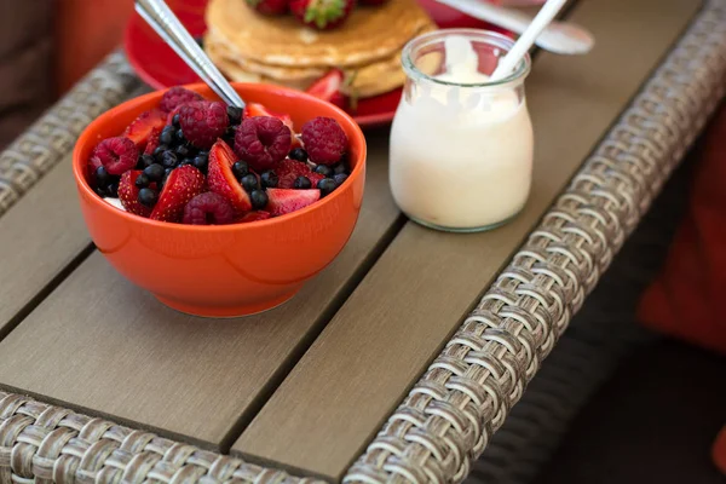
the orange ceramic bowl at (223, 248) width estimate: 13 centimetres
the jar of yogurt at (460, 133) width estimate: 7 centimetres
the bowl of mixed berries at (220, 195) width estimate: 13 centimetres
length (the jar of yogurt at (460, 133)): 10 centimetres
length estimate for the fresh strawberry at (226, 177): 3 centimetres
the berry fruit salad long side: 12 centimetres
